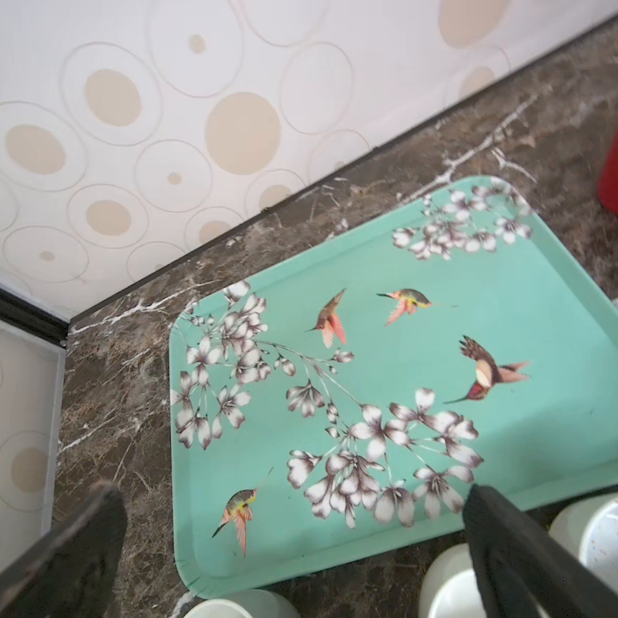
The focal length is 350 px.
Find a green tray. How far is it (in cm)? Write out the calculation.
Position in the image: (556, 331)
Opposite edges: (171, 439), (617, 308)
Size in pixels = sqrt((617 - 171)^2 + (439 - 308)^2) = 465 px
Real size ≈ 45.0 cm
Depth = focal length * real size / size in pixels = 350 * 45.0 / 465 = 33.9 cm
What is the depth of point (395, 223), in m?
0.425
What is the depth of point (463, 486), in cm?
28.9
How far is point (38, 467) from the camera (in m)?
0.495
